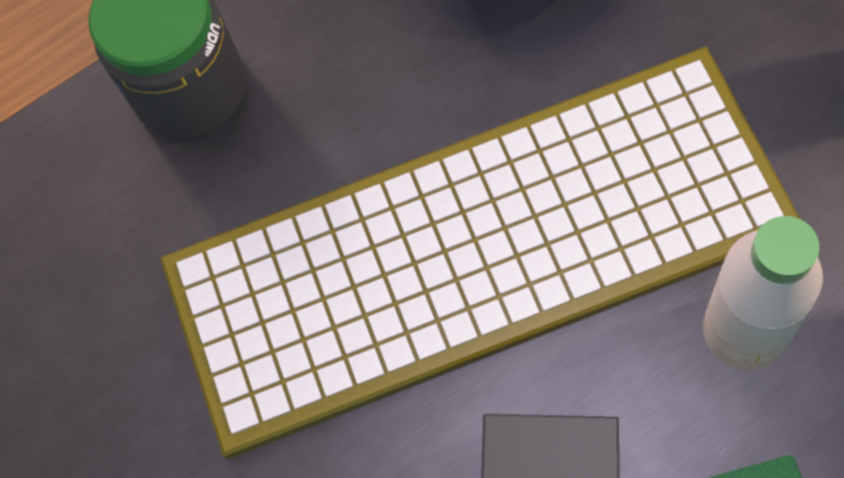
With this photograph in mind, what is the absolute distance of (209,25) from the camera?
0.731 meters

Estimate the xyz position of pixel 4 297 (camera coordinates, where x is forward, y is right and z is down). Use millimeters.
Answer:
(773, -256, 36)

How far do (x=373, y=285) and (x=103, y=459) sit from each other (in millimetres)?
186

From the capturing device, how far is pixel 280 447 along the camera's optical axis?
72.3 centimetres

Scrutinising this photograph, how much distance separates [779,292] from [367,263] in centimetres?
24.2

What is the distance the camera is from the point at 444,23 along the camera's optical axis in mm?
814

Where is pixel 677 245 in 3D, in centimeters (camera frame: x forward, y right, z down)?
(72.6, 14.7, 0.4)

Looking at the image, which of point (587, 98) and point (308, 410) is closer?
point (308, 410)

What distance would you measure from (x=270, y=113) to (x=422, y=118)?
0.320 feet

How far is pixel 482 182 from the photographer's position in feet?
2.467

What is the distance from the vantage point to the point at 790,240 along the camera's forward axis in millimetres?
598

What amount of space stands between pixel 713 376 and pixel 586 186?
132 mm

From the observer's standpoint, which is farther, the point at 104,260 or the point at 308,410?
the point at 104,260

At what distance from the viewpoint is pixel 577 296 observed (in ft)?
2.364

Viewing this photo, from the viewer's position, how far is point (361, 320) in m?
0.728

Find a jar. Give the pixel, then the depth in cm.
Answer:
(170, 62), 71.8 cm

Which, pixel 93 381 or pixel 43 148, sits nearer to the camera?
pixel 93 381

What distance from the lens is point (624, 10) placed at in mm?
804
